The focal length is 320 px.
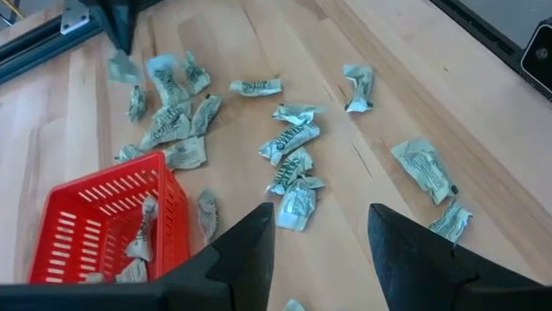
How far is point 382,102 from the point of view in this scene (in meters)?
0.29

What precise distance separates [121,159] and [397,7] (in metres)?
0.34

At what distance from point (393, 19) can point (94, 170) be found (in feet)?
1.19

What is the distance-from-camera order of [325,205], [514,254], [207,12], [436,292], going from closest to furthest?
[436,292] → [514,254] → [325,205] → [207,12]

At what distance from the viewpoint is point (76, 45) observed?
0.52m

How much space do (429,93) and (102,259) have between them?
12.89 inches

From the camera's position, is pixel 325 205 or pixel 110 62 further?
pixel 110 62

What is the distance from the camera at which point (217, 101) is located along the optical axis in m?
0.35

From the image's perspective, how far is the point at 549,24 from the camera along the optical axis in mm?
216

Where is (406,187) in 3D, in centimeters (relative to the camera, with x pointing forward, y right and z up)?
(24.4, 10.1, -2.5)

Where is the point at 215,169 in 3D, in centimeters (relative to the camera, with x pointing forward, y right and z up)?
(31.2, -5.7, -1.3)

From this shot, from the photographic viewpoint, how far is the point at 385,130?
0.899 feet

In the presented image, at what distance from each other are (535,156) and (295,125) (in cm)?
18.7

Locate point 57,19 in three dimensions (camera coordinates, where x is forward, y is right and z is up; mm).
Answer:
(560, -364, 227)

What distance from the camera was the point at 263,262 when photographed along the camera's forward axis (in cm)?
8.1

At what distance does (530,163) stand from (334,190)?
14.4cm

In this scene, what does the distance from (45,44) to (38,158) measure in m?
0.22

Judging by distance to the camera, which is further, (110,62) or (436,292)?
(110,62)

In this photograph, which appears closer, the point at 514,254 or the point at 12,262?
the point at 514,254

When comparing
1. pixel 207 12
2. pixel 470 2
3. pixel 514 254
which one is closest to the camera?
pixel 514 254

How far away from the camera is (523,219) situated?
207mm

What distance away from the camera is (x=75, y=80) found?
47.0 centimetres

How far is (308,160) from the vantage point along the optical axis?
0.27 meters
